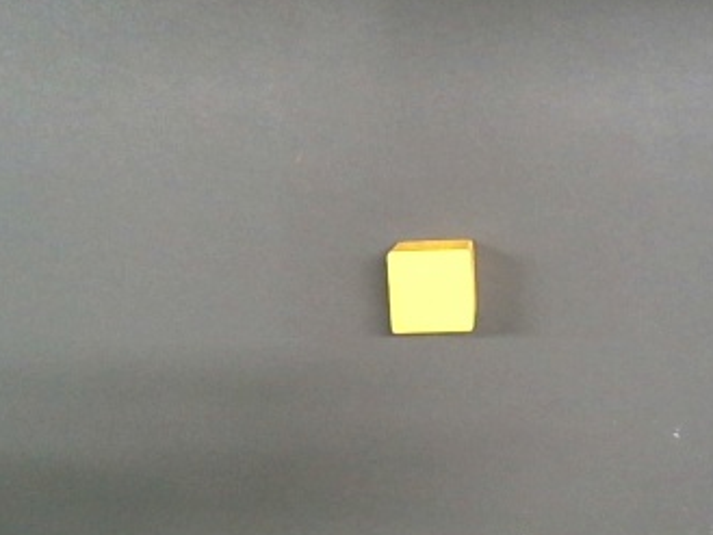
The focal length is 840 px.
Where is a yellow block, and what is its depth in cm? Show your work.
Pixel: (430, 271)
Opposite edges: (429, 240), (433, 333)
Size in the image = sqrt((433 - 429)**2 + (333 - 240)**2) = 93 px
True size ~ 5.7 cm
Depth = focal length * true size / size in the image = 840 * 5.7 / 93 = 51.5 cm
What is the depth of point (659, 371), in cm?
55.5
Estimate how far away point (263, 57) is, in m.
0.536
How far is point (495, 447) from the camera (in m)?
0.568
